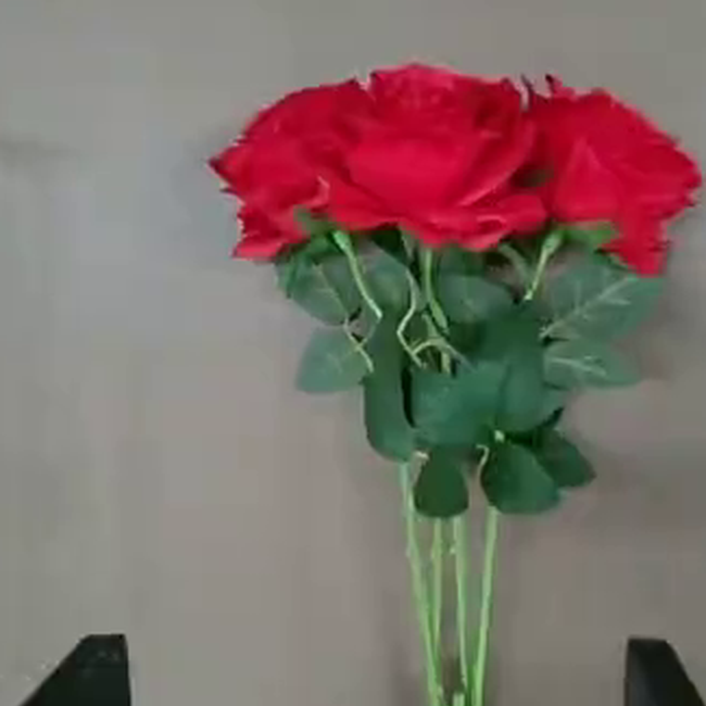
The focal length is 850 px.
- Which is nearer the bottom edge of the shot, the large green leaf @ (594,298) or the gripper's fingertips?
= the gripper's fingertips
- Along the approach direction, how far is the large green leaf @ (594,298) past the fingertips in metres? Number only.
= 0.234
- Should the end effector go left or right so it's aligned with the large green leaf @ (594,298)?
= right
